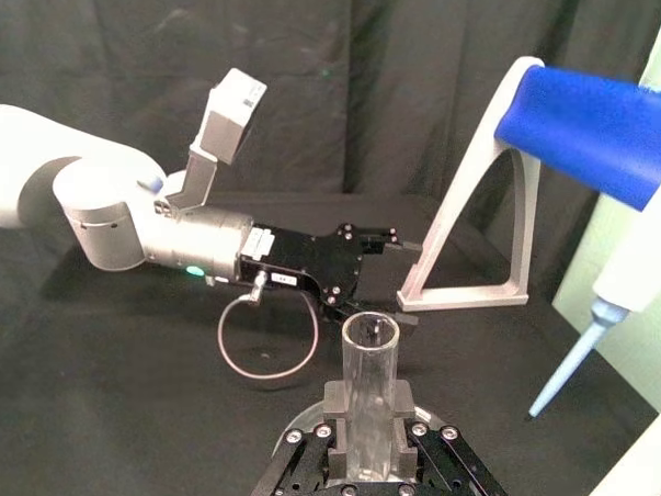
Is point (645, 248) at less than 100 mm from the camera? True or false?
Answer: False.
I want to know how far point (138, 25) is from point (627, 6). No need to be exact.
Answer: Around 761 mm.
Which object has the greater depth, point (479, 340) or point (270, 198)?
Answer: That would be point (270, 198).
